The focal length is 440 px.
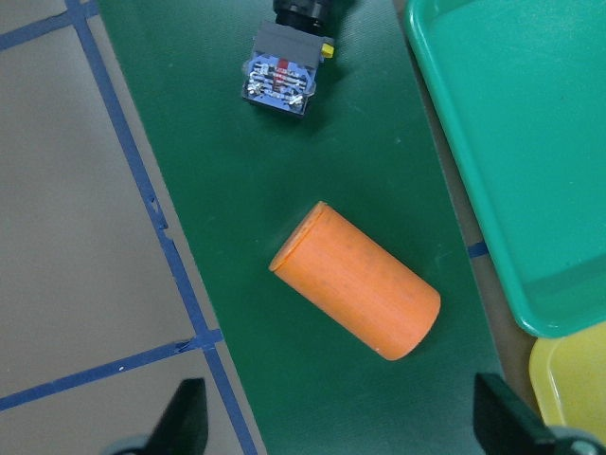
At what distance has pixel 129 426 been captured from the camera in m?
0.335

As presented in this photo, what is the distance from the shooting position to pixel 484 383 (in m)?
0.137

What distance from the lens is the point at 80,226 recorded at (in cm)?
31.5

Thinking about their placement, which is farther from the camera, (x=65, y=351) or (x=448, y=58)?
(x=65, y=351)

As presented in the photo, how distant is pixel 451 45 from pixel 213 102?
16.9cm

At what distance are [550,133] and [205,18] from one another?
0.236 metres

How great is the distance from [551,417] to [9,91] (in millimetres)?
437

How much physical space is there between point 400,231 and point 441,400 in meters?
0.104

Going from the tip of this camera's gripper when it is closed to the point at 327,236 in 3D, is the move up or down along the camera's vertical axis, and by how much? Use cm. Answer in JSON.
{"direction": "up", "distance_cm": 5.3}

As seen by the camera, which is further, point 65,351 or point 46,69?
point 65,351

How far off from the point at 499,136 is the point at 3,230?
14.07 inches

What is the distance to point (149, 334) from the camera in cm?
32.5

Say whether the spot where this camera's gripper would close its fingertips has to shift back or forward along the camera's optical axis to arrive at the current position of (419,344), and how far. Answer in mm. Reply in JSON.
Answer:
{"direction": "forward", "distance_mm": 95}

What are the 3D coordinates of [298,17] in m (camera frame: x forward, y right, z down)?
(0.212, -0.003, -0.101)

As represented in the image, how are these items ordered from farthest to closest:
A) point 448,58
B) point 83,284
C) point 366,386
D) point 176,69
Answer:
1. point 83,284
2. point 448,58
3. point 366,386
4. point 176,69

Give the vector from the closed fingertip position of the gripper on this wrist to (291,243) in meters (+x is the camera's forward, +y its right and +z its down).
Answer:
(0.062, -0.019, -0.050)

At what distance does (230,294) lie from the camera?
0.251 metres

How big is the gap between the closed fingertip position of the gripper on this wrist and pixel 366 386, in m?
0.107

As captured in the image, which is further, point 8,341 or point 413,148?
point 8,341

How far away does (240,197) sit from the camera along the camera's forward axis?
0.244m

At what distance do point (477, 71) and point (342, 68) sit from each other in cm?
11.7

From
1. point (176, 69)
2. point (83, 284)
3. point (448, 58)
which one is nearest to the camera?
point (176, 69)

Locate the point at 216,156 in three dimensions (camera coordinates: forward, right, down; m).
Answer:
(0.241, -0.049, -0.039)

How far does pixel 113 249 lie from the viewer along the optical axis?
31.7 centimetres

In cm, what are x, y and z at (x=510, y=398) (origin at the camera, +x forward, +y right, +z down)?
(12.5, 5.8, 4.9)

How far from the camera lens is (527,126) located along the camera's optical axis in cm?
30.2

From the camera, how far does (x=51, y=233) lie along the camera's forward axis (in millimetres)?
316
